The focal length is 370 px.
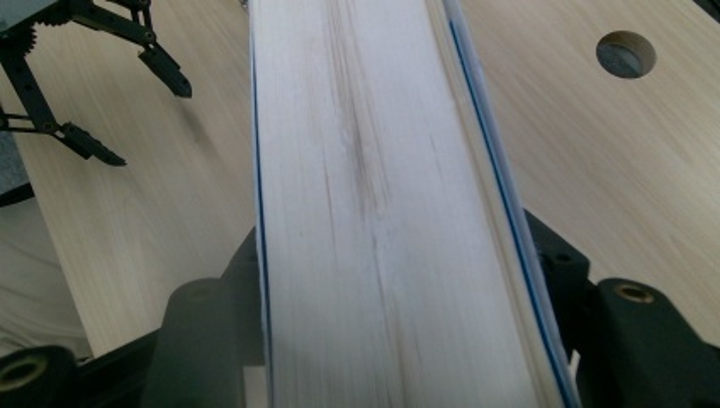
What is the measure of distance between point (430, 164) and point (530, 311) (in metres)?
0.035

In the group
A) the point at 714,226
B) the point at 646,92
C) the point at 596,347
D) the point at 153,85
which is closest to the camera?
the point at 596,347

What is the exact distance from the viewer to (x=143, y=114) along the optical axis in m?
0.346

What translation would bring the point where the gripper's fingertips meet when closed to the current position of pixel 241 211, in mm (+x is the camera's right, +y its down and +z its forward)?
(-109, 0, 202)

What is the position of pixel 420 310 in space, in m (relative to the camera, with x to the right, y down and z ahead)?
(0.011, 0.020, 0.068)

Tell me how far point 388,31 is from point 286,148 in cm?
4.0

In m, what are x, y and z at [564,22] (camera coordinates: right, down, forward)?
(0.188, -0.165, 0.335)

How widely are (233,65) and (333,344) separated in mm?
346

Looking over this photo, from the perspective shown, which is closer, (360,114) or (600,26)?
(360,114)

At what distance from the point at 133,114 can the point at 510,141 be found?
13.56 inches

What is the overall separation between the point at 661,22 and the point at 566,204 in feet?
0.646

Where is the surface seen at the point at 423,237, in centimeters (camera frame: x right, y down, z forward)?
(1.3, 0.7, 7.3)

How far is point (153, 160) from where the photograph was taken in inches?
13.10

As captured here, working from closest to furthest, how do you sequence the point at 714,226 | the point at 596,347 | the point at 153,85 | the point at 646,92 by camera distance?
the point at 596,347
the point at 714,226
the point at 646,92
the point at 153,85

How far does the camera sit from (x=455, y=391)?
6.4 centimetres

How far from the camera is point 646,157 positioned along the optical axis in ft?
0.979

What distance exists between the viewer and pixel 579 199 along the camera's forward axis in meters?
0.293

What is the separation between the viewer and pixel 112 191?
328 mm

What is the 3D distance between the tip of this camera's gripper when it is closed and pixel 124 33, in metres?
0.250

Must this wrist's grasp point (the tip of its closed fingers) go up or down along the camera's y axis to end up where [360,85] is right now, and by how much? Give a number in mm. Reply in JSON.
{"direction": "up", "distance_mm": 34}

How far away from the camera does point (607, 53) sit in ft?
1.091

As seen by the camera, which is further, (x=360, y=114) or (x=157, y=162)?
(x=157, y=162)

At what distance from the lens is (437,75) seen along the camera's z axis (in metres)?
0.087

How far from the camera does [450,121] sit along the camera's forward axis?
8.3cm

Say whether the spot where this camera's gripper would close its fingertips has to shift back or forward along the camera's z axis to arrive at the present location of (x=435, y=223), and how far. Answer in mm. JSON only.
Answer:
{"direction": "back", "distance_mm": 38}
